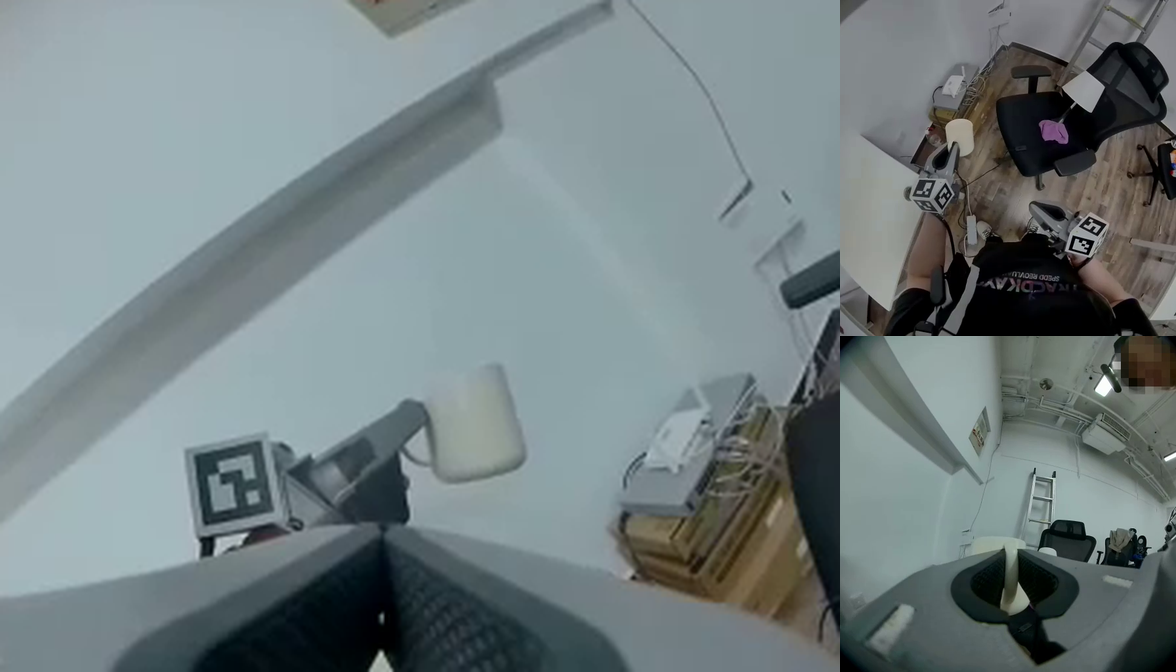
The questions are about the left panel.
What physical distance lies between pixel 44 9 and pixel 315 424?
58.25 inches

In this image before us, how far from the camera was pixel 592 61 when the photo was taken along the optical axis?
121.2 cm

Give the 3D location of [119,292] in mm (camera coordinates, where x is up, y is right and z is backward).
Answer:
(87, -634, -802)

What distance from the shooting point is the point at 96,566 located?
84.4 centimetres

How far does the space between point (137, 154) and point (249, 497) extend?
95.1 cm

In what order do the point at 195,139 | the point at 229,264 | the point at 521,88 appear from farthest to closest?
1. the point at 521,88
2. the point at 229,264
3. the point at 195,139

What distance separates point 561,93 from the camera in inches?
46.18

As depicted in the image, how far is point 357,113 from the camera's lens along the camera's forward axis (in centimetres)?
95.8

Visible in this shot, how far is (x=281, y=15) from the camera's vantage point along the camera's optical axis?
96.3 centimetres

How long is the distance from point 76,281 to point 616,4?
1.824 meters

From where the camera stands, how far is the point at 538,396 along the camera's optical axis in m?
1.133

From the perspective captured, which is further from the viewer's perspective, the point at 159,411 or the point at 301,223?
the point at 301,223

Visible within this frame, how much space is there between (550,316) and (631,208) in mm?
413

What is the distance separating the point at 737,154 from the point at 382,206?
1209 mm

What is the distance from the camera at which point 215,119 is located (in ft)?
2.928

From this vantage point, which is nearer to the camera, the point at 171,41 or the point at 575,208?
the point at 171,41

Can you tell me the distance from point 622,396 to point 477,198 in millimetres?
690

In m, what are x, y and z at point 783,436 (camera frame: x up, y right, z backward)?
(-0.253, 0.888, -0.900)

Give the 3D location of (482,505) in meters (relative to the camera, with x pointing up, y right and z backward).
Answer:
(-0.429, 0.163, -1.066)

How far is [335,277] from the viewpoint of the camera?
1.064m

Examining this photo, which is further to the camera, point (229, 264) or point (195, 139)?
point (229, 264)

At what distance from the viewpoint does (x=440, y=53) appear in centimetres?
103.0

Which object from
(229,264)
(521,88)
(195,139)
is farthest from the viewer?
(521,88)
